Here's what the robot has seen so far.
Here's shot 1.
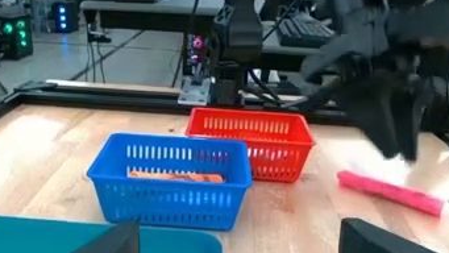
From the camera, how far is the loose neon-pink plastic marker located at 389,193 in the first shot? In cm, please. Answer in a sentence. That's 50.0 centimeters.
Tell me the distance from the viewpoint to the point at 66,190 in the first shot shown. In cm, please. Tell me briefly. 46.1 centimeters or so.
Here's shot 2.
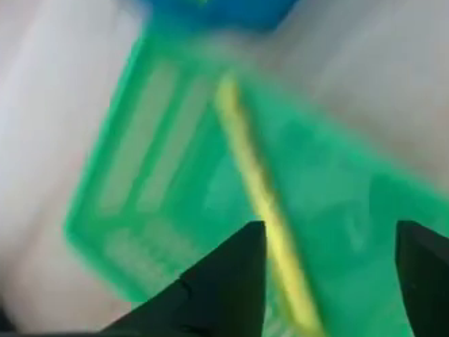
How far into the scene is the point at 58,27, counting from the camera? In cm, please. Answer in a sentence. It's 29.9 centimeters away.
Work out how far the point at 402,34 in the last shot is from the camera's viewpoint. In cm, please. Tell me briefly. Maybe 18.2 centimeters.
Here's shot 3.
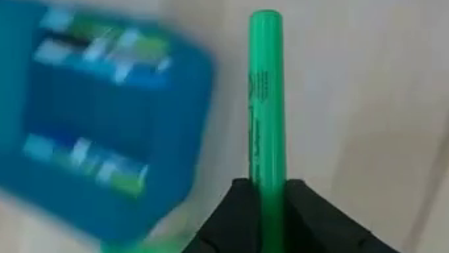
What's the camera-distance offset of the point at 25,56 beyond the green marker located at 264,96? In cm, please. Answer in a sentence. My estimate is 21.8 centimeters.
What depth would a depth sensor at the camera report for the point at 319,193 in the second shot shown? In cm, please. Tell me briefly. 21.0 centimeters.
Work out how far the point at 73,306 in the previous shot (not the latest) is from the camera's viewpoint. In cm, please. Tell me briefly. Depth: 32.1 centimeters.
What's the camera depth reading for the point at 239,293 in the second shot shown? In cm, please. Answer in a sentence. It's roughly 7.6 centimeters from the lens.
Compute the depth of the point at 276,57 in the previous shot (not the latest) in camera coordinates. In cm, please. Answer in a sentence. It's 21.7 centimeters away.
